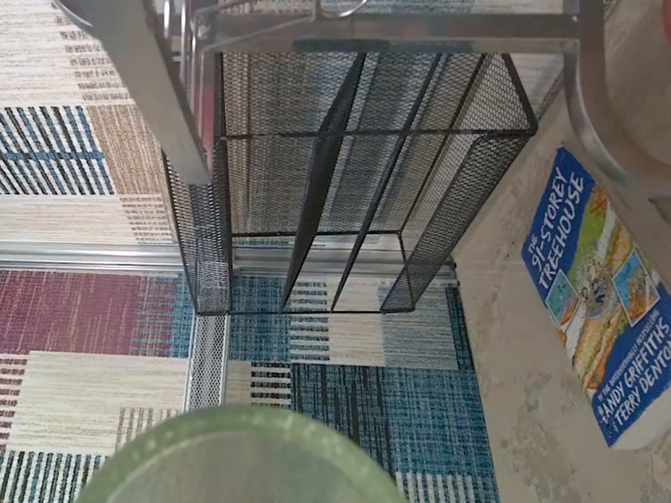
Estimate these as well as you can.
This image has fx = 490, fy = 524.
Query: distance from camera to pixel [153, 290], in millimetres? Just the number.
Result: 766
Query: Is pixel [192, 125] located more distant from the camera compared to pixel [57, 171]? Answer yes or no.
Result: no
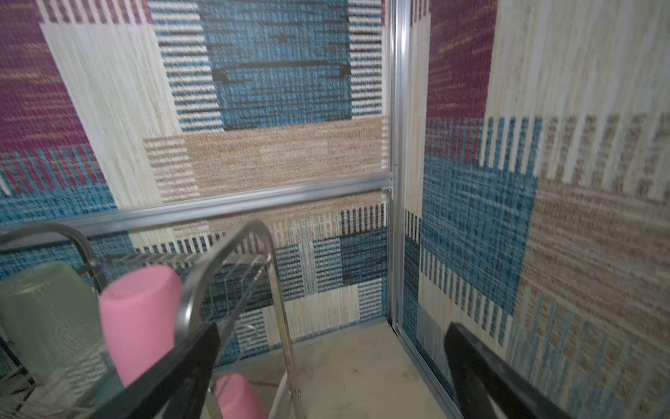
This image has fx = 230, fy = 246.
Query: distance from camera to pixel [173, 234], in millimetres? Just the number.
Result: 480
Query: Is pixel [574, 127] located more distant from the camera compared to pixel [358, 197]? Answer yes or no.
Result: no
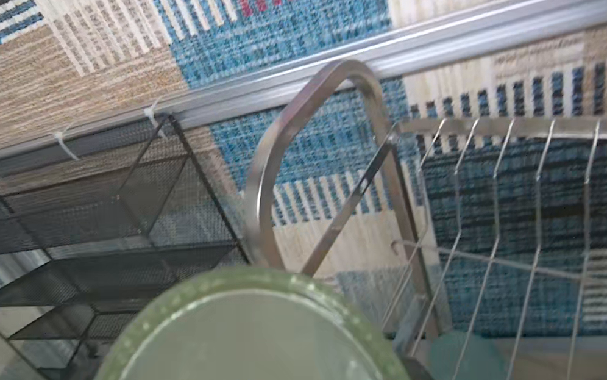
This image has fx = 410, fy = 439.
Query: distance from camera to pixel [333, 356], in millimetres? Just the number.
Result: 75
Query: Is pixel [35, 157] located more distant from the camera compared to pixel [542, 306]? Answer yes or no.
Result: no
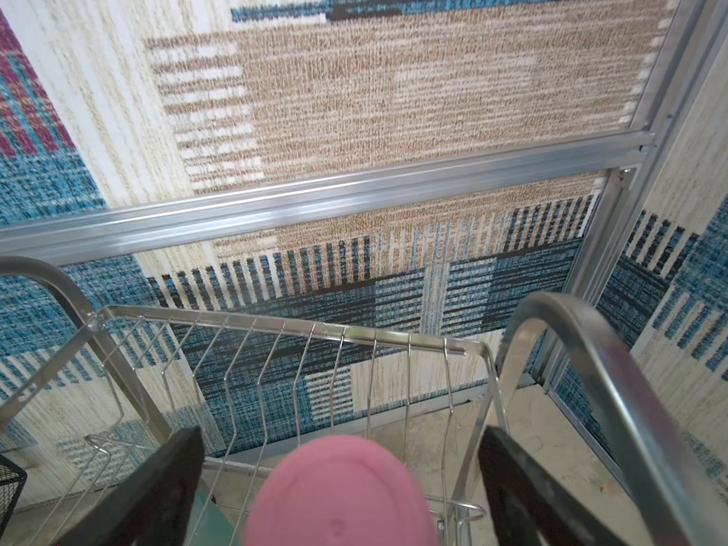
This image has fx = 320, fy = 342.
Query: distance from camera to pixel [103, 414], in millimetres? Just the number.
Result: 403
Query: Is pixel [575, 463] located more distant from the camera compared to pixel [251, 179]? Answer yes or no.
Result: yes
